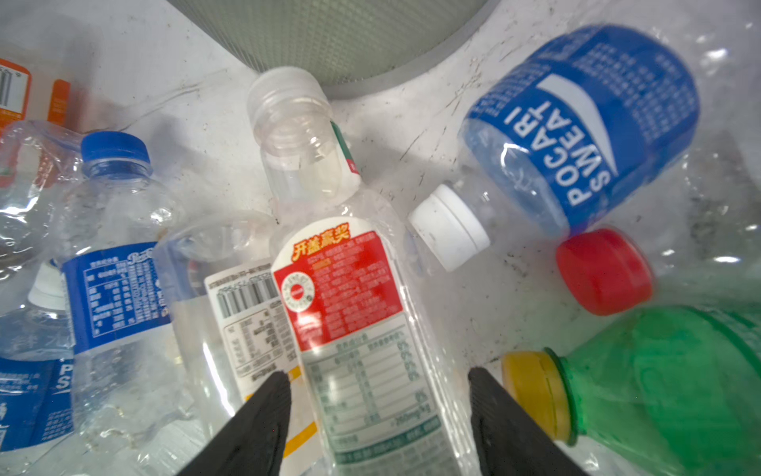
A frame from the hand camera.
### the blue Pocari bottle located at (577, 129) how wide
5.7 cm

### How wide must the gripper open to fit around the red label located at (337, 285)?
3.9 cm

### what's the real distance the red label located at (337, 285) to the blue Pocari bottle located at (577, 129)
8.9 cm

